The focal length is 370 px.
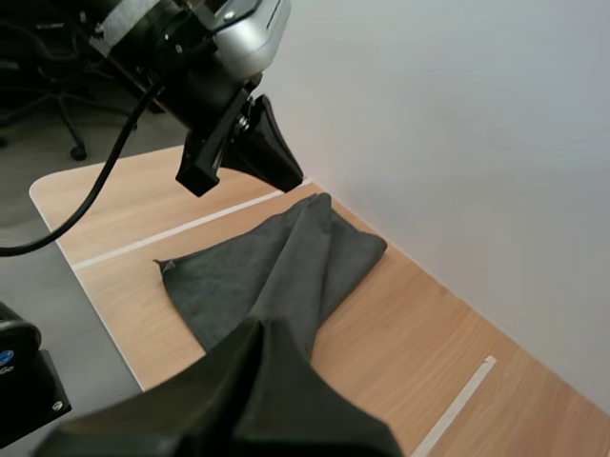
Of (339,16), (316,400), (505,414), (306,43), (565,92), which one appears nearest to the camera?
(316,400)

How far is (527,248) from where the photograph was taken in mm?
487

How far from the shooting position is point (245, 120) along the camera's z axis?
283 mm

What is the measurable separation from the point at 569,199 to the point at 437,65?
23.8 centimetres

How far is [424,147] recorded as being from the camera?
21.54 inches

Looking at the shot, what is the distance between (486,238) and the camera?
52.3 centimetres

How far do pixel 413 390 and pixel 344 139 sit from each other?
16.35 inches

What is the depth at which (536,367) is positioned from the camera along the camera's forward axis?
0.56 metres

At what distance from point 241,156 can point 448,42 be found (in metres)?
0.34

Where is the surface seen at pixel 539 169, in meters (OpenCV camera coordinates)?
(0.282, -0.076, 0.447)

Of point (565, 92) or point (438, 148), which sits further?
point (438, 148)

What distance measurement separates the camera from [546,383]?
54.0 cm

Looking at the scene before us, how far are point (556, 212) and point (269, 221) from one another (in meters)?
0.45

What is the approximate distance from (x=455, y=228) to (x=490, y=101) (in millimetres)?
183

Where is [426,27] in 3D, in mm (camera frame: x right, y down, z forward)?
(156, -273, 486)

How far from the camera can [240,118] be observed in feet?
0.91

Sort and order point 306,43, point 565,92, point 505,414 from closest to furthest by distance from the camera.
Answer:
point 565,92, point 505,414, point 306,43

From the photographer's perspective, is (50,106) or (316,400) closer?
(316,400)

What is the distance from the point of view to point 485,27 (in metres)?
0.44

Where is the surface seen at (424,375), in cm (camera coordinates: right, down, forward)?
(16.0, 19.9, 50.8)

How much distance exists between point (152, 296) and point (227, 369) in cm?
47.8

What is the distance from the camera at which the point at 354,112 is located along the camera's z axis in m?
0.62
